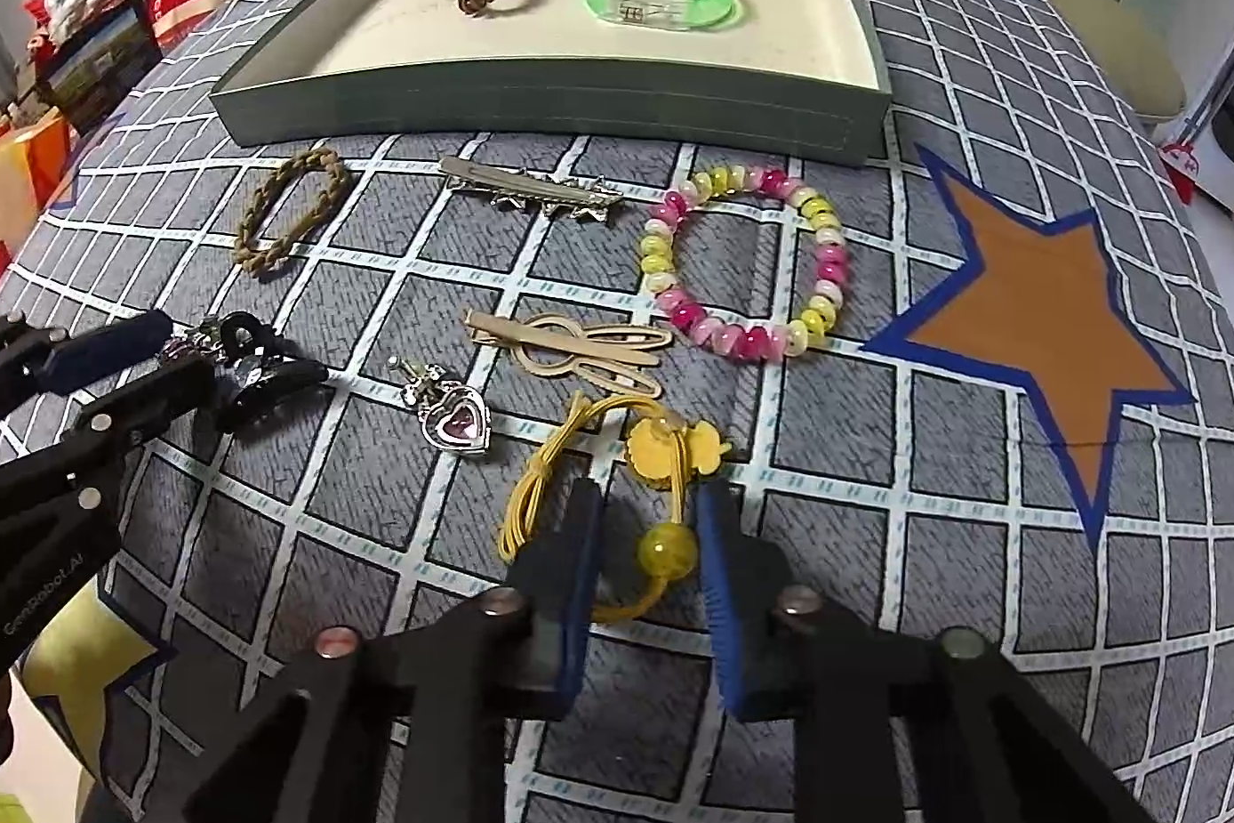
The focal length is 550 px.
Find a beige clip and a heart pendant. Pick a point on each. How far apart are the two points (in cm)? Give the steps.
Beige clip: pixel (604, 354), depth: about 14.7 cm
Heart pendant: pixel (455, 423), depth: about 13.6 cm
Difference across the image: about 4.2 cm
Depth difference = 14.7 - 13.6 = 1.1 cm
Distance = sqrt(difference across the image^2 + depth difference^2) = sqrt(4.2^2 + 1.1^2) = 4.3 cm
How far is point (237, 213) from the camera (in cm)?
17.8
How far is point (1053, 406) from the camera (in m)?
0.141
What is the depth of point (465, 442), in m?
0.133
